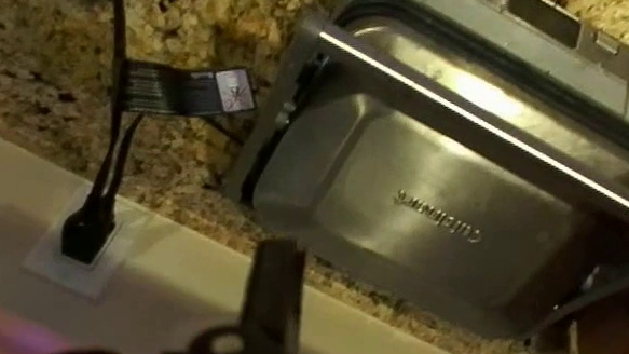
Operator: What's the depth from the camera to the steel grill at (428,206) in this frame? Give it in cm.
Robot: 62.2 centimeters.
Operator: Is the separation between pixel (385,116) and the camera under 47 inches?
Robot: Yes.
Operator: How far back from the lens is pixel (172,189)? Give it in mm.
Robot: 775 millimeters.
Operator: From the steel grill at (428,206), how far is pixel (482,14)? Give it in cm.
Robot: 15.5 centimeters.
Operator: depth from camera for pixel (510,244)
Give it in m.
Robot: 0.625 meters.
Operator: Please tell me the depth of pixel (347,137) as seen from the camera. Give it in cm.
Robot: 60.6 centimeters.
